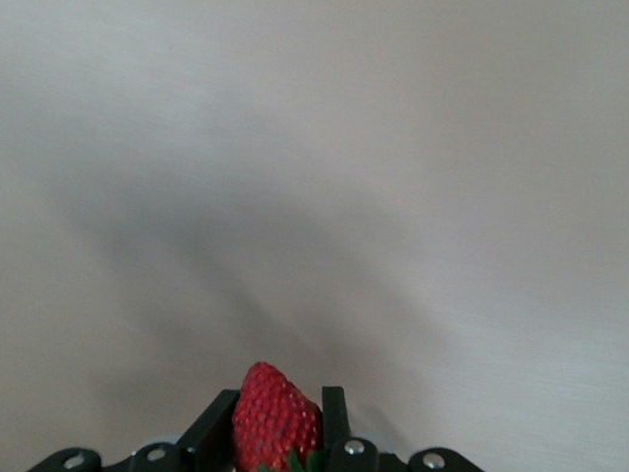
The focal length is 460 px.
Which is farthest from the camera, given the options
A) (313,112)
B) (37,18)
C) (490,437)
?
(37,18)

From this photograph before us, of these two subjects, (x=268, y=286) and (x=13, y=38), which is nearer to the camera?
(x=268, y=286)

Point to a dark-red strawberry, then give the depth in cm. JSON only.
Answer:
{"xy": [272, 431], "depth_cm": 12.7}

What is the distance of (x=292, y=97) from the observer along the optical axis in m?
0.194

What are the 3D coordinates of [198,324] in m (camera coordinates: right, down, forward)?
(-0.048, 0.037, 0.188)

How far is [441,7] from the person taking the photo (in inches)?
7.51

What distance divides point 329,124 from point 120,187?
9.5cm

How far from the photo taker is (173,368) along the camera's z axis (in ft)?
0.615

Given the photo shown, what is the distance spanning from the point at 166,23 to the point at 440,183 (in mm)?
140

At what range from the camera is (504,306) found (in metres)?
0.175

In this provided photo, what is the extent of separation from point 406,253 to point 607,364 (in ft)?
0.276

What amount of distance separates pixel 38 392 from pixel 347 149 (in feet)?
0.551

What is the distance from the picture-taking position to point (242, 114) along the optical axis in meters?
0.196

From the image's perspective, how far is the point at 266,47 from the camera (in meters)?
0.198

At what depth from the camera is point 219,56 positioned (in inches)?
7.88

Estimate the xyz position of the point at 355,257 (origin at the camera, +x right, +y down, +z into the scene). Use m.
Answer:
(0.016, 0.009, 0.184)

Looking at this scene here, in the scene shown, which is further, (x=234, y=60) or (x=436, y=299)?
(x=234, y=60)

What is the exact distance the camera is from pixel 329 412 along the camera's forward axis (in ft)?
0.454
